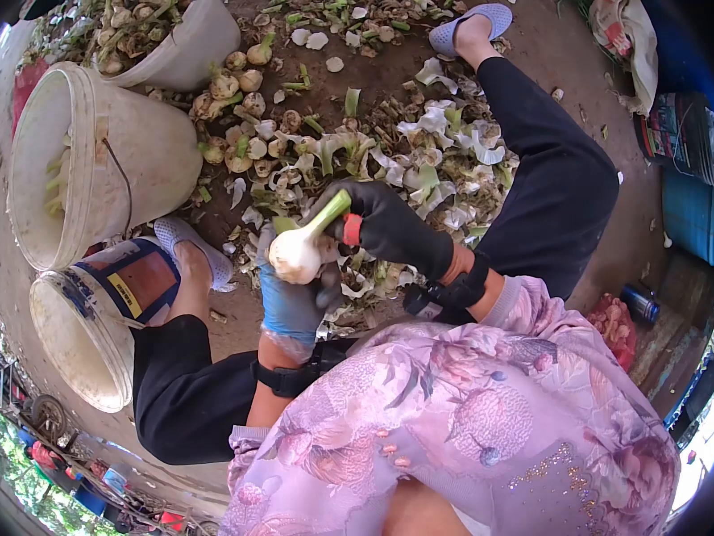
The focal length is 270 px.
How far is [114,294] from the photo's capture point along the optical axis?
13.18 inches

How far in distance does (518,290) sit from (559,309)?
59 mm

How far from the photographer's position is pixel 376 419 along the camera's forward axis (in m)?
0.208

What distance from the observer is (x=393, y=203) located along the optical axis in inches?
9.31

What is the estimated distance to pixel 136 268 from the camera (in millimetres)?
416

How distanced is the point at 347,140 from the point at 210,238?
0.379 meters

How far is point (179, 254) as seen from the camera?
0.499 metres

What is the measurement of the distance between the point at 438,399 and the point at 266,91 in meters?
0.602

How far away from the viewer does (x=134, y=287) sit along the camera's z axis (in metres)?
0.391

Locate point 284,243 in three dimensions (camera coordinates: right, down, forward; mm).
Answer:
(-66, -22, 244)

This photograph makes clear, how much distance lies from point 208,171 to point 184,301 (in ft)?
0.941

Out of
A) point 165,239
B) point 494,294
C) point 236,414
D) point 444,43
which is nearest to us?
point 494,294

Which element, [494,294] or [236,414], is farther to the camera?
[236,414]

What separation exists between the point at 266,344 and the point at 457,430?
0.205 m

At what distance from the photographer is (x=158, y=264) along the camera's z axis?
486 mm

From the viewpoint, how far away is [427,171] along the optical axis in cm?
47.4

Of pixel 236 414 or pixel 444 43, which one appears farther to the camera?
pixel 444 43

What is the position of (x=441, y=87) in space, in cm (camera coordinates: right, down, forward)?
(18.7, -39.0, 48.0)

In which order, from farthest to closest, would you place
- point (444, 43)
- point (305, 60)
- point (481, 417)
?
point (305, 60)
point (444, 43)
point (481, 417)

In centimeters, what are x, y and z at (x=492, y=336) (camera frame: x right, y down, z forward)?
(12.4, 6.2, 22.4)

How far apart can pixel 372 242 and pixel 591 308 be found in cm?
96.0

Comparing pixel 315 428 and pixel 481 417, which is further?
pixel 315 428

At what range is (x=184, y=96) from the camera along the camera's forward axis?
435 millimetres
